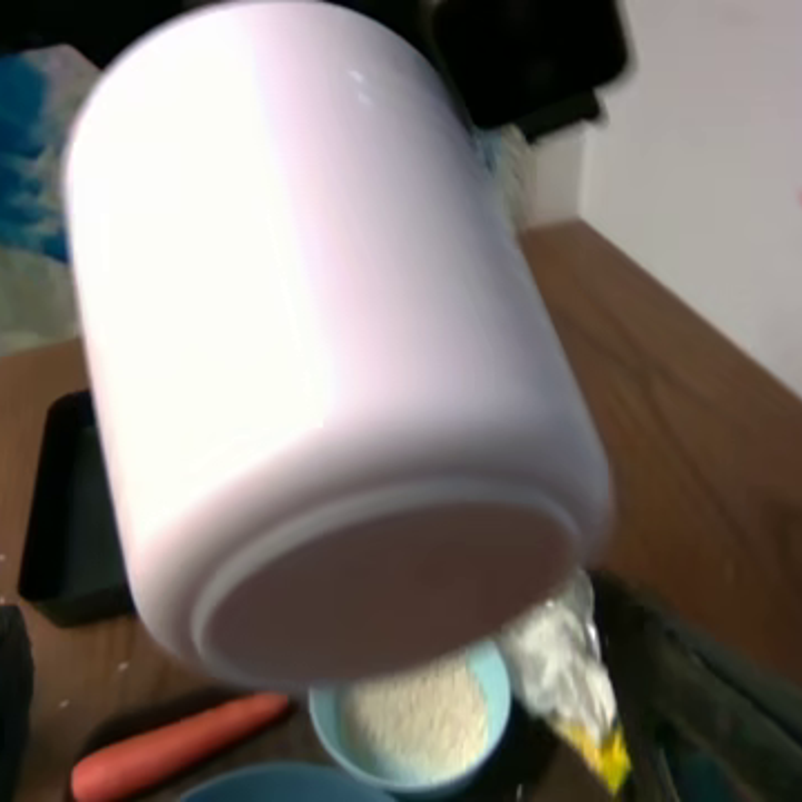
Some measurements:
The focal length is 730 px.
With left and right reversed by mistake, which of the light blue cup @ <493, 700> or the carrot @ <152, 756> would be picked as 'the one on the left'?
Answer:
the light blue cup
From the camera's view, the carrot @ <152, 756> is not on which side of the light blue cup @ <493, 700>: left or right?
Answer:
right
